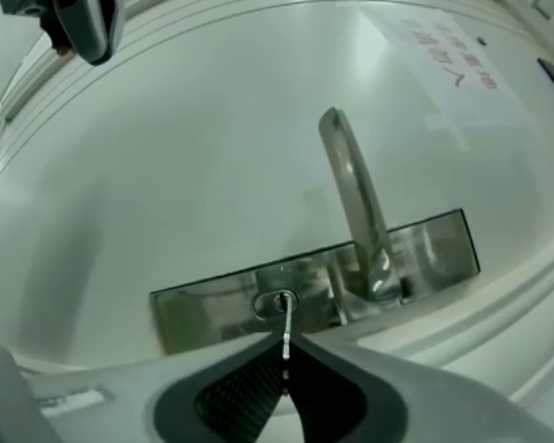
(1) Given pixel x=268, y=265 and pixel x=158, y=210, return the one closer to the camera.
Solution: pixel x=268, y=265
(2) Tell me how far into the scene pixel x=256, y=165 sits, measured from the camera. (in metres) Digits only.
Solution: 0.203
(3) Need depth of pixel x=385, y=246 from the camera. (in metres) Digits only.
Solution: 0.108
(4) Estimate depth: pixel x=149, y=147. (in metres) Digits only.
Solution: 0.229
(5) Compare pixel x=451, y=162 with pixel x=304, y=353: which one is closer to the camera?
Solution: pixel x=304, y=353
